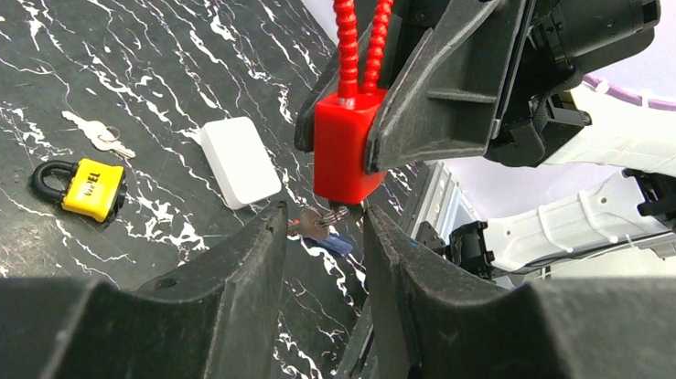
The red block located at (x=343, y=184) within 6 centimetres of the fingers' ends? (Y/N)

Y

